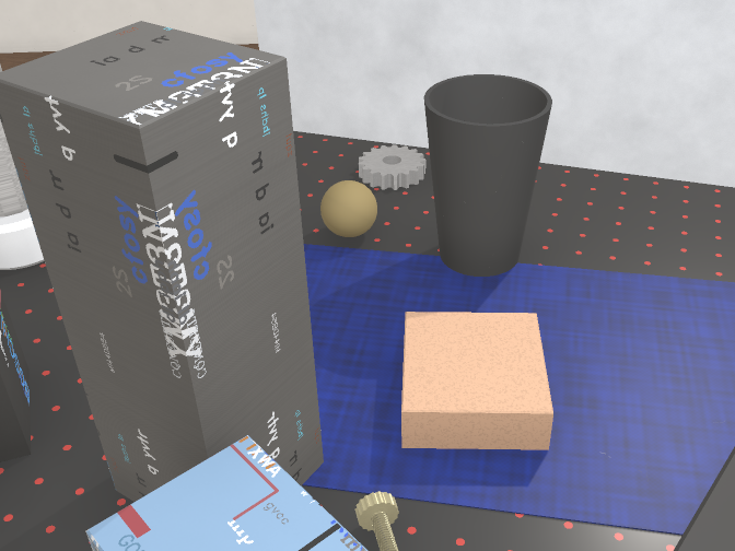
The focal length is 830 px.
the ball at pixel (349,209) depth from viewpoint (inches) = 22.3
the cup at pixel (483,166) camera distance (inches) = 19.3
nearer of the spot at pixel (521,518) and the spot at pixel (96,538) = spot at pixel (96,538)
